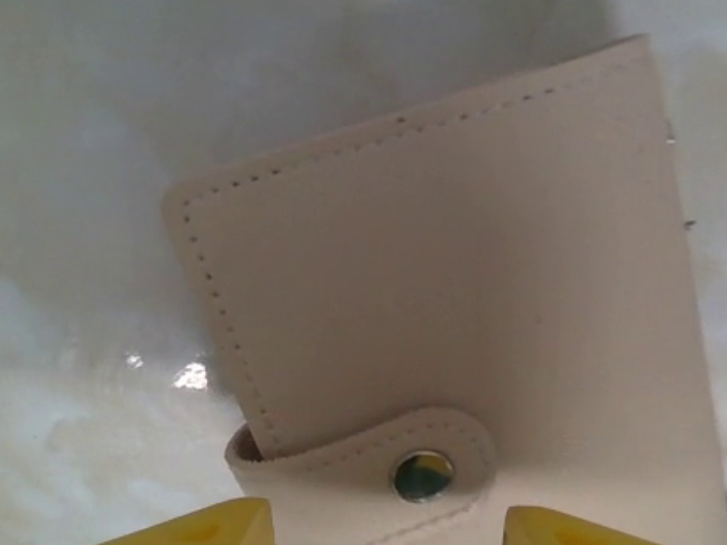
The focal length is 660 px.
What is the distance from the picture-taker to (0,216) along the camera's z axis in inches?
4.36

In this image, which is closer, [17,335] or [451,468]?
[451,468]

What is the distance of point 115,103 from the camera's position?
106 mm

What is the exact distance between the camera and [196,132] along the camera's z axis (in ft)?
0.35

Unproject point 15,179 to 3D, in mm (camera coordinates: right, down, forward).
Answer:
(-56, -15, 109)

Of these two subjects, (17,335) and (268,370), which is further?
(17,335)

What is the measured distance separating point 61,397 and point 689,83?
0.12m

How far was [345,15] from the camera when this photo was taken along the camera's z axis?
0.10 metres

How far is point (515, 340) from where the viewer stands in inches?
3.42

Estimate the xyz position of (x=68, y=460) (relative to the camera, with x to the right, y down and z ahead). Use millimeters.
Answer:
(-55, 35, 124)

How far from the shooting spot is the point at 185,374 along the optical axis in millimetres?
120

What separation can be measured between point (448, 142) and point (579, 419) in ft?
0.14

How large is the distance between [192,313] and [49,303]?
24 millimetres

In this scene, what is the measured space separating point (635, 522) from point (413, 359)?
4.3cm

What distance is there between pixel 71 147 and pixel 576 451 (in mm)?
90

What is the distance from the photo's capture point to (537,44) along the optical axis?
0.345ft

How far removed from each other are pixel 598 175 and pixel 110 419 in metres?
0.09

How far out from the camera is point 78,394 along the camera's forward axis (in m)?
0.12

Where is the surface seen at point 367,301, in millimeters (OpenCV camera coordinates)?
(1, 4, 86)

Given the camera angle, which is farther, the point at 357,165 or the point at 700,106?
the point at 700,106

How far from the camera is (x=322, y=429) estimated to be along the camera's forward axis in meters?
0.09
